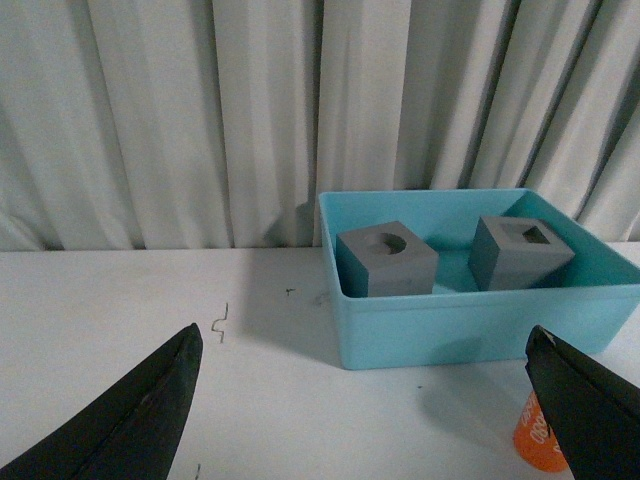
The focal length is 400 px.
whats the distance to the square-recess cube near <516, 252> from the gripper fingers It's 42.9 cm.
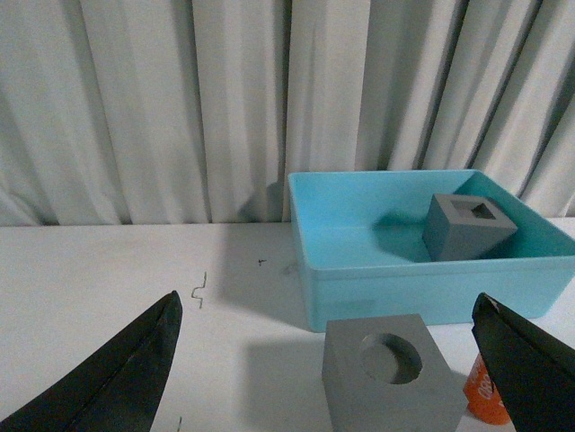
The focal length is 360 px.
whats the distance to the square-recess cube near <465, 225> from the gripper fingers It's 43.0 cm.
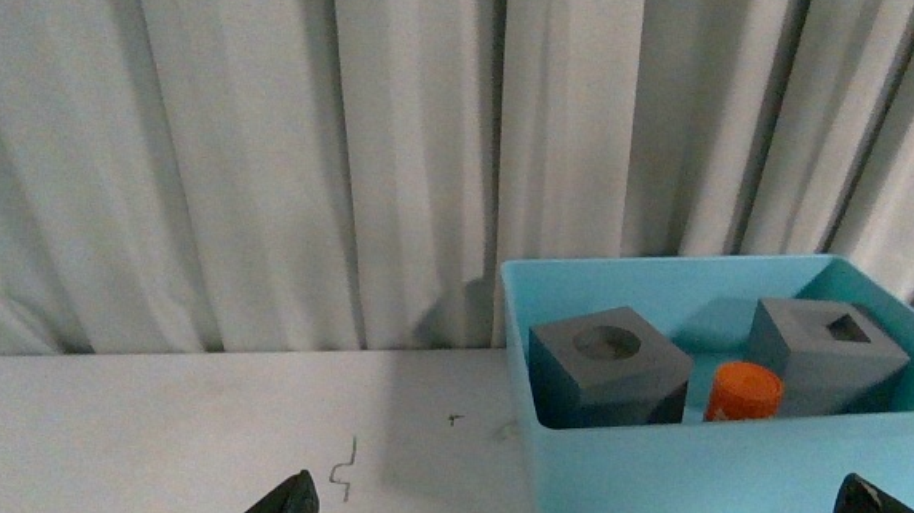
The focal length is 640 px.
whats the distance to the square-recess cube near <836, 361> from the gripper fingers It's 43.9 cm.
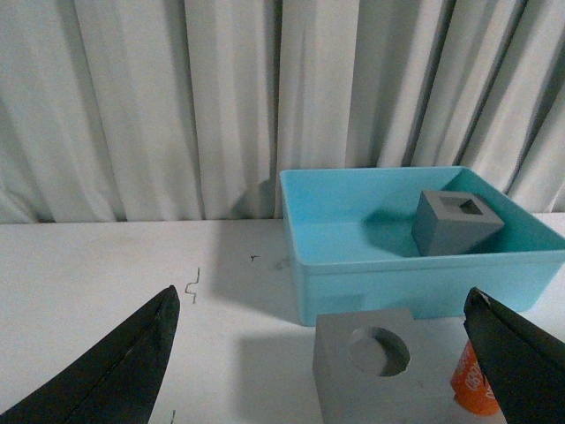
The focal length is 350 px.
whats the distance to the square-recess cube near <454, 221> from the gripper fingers It's 43.0 cm.
